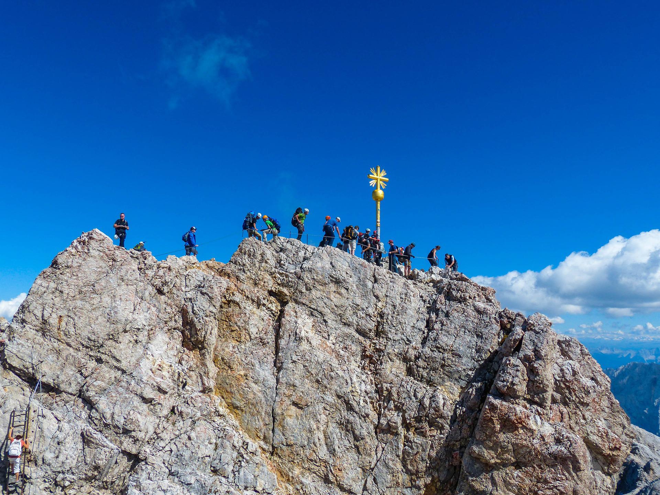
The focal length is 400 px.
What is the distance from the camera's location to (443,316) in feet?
90.5

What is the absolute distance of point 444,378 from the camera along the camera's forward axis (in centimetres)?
2577

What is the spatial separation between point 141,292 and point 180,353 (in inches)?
173

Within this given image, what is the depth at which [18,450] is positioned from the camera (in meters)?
18.3

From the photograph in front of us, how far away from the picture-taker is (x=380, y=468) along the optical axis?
23891 millimetres

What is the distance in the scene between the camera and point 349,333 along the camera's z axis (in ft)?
87.9

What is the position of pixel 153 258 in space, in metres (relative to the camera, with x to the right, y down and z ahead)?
(-11.43, 0.70, 25.62)

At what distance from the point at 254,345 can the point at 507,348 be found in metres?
16.2

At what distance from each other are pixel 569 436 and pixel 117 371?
2603cm

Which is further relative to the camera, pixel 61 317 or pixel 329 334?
pixel 329 334

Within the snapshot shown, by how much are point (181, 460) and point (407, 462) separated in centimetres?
1303

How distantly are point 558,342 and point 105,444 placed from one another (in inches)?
1097

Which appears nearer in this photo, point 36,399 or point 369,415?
point 36,399

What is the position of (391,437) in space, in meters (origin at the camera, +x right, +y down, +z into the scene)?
(3.79, 11.76, 24.52)

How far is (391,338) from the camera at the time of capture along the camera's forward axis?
2700cm

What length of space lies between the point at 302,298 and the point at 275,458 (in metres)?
9.70

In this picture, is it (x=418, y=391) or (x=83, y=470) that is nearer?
(x=83, y=470)

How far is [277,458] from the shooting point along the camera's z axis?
23.3 m

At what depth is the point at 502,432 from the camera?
23.1 metres

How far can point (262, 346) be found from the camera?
2527 cm

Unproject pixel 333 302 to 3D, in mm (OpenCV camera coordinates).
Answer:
(224, 3790, 27234)
